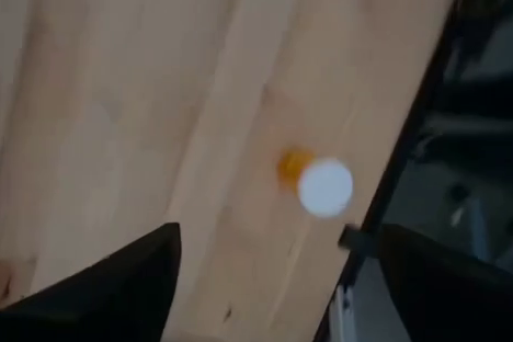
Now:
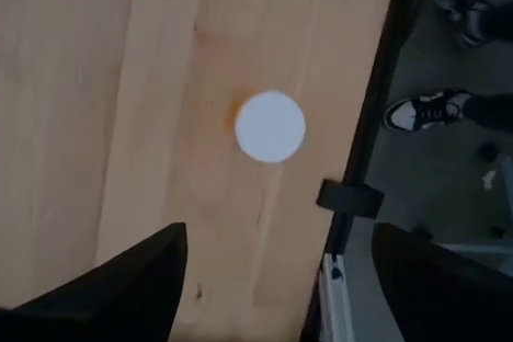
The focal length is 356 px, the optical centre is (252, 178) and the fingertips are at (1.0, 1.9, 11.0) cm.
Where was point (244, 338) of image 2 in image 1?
out of view
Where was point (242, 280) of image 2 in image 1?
[267, 303]
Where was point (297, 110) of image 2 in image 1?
[348, 177]
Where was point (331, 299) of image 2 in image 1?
[341, 325]
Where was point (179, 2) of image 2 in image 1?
[255, 68]
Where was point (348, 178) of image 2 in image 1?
[365, 226]
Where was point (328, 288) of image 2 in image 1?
[338, 315]
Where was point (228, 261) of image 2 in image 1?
[258, 286]
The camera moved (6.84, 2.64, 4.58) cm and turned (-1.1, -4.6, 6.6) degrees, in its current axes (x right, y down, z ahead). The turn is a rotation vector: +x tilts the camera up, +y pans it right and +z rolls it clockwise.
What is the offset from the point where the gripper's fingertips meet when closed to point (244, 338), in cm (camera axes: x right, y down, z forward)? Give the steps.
Match in image 1: out of view, so can't triangulate
Estimated depth: about 33.8 cm
Right of the camera = (x - centre x) * depth / focal length = (244 - 252) * 33.8 / 356 = -0.8 cm
Down from the camera = (y - centre y) * depth / focal length = (338 - 178) * 33.8 / 356 = 15.2 cm
From the fingertips = (right, down, depth) - fingertips = (-0.8, 15.2, 33.8) - (1.0, 1.9, 11.0) = (-1.8, 13.3, 22.8) cm
Between the fingers? no
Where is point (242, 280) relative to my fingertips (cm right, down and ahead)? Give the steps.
Match in image 1: (267, 303)
Lens distortion: small
Without the rotation = (267, 303) rotated by (1.1, 4.6, -6.6) degrees = (309, 292)
Disparity in x = 309 - 242 = 67 px
Pixels from centre = 309 - 252 = 57 px
Depth = (focal length * move right - pixels from centre * move ahead) / disparity = (356 * 6.84 - 57 * 4.58) / 67 = (2435.04 - 261.06) / 67 = 2173.98 / 67 = 32.4 cm
Right of the camera = (x - centre x) * depth / focal length = (242 - 252) * 32.4 / 356 = -0.9 cm
Down from the camera = (y - centre y) * depth / focal length = (280 - 178) * 32.4 / 356 = 9.3 cm
From the fingertips = (right, down, depth) - fingertips = (-0.9, 9.3, 32.4) - (1.0, 1.9, 11.0) = (-1.9, 7.4, 21.4) cm
Between the fingers? no
